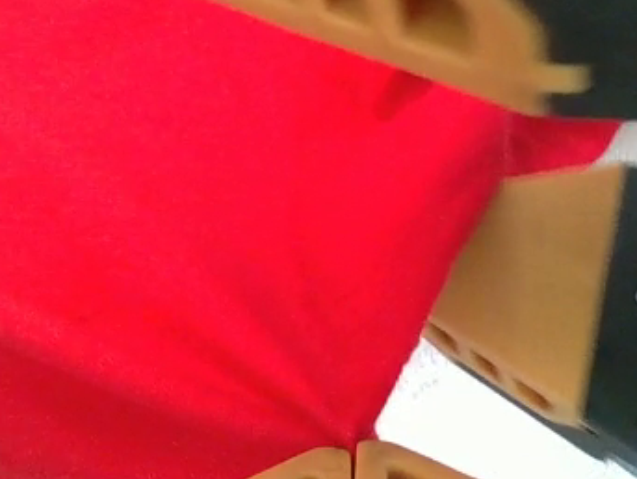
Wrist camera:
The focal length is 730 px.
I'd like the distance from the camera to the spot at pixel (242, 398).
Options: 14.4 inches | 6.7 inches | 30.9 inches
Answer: 6.7 inches
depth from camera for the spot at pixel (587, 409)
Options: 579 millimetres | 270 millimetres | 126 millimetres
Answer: 126 millimetres
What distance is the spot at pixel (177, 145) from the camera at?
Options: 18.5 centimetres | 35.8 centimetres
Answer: 18.5 centimetres
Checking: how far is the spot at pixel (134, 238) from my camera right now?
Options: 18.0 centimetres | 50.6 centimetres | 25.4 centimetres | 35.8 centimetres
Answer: 18.0 centimetres
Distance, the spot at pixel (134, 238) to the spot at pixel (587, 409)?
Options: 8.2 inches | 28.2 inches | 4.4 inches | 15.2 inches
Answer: 4.4 inches
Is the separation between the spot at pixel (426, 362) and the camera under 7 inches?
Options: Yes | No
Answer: No
